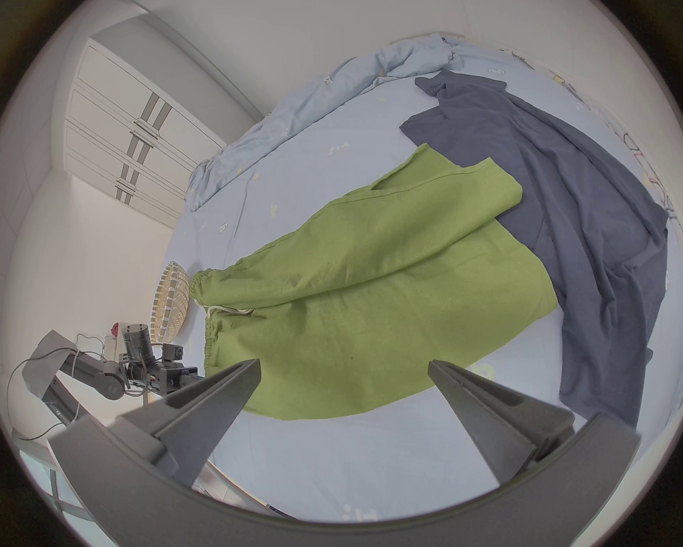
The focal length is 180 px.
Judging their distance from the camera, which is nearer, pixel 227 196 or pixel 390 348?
pixel 390 348

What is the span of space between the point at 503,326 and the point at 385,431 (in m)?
0.160

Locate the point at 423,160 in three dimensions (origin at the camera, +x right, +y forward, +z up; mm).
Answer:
(121, 232, 167)

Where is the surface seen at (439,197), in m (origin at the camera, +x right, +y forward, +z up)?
(0.112, 0.186, 0.087)

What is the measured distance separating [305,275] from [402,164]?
21.4 cm

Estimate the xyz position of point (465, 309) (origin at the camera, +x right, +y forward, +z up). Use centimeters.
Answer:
(12.1, 15.8, -3.5)

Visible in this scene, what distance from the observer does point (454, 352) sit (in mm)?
149

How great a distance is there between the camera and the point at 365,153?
314 mm

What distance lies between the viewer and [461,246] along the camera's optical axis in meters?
0.177

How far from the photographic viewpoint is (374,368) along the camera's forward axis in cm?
18.3

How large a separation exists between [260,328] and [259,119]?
1.769m

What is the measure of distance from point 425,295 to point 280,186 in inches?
15.95

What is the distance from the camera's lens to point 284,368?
7.83 inches

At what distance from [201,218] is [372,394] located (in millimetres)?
883

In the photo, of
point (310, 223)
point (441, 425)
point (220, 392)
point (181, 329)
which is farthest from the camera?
point (181, 329)

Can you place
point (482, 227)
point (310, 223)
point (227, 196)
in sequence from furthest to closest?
1. point (227, 196)
2. point (310, 223)
3. point (482, 227)

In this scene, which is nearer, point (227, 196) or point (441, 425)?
point (441, 425)

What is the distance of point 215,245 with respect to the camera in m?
0.480

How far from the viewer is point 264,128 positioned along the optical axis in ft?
1.777

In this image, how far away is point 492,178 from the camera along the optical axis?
167 millimetres

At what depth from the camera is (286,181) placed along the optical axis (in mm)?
407

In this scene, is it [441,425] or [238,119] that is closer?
[441,425]

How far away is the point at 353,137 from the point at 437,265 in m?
0.345
